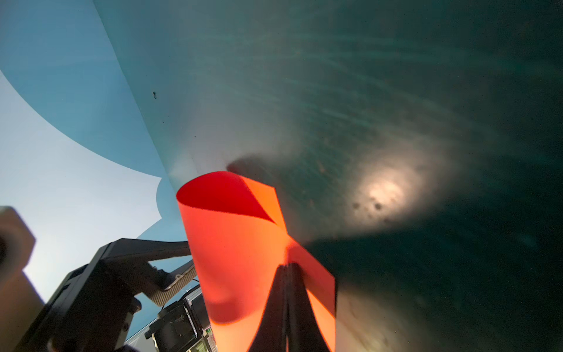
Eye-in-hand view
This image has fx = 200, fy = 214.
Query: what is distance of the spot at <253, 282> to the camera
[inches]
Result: 4.0 in
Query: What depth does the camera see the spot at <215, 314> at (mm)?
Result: 124 mm
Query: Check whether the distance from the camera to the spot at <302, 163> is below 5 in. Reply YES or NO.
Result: YES
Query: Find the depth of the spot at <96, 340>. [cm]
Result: 12.5 cm
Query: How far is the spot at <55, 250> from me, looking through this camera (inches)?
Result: 20.0 in
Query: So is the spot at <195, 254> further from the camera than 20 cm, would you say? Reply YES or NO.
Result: NO
